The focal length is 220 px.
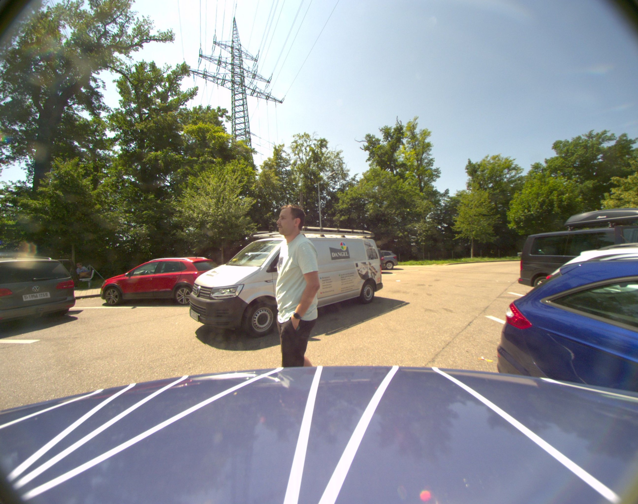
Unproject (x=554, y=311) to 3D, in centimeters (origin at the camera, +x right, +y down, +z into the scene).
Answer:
(167, 41, 160)

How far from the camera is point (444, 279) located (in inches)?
471

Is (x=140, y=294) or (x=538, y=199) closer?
(x=140, y=294)

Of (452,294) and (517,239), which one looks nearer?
(452,294)

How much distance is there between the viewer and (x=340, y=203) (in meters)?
27.0

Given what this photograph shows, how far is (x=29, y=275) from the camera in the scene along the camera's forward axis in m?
5.55

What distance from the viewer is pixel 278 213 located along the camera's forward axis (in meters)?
25.0

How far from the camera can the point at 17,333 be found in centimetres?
516

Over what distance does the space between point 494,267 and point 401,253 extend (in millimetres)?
15395

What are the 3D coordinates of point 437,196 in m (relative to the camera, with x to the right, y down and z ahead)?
(17.82, -8.77, 34.21)

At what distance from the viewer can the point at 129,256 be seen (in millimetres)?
19191

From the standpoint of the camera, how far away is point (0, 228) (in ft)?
50.5

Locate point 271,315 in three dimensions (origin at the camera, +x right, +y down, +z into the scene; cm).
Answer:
(-39, 49, 181)

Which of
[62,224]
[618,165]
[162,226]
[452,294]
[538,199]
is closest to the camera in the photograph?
[452,294]

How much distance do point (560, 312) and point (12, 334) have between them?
9.47 meters

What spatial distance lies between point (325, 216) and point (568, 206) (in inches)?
1003

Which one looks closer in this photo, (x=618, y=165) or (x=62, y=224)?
(x=62, y=224)

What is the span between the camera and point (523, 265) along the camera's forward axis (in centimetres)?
701

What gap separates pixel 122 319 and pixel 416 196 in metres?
33.3

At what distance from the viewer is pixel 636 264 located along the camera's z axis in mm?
2952

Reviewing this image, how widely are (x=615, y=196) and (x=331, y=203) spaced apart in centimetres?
2321

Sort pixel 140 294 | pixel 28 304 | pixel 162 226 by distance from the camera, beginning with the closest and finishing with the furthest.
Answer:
1. pixel 28 304
2. pixel 140 294
3. pixel 162 226

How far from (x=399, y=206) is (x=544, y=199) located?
48.1 feet
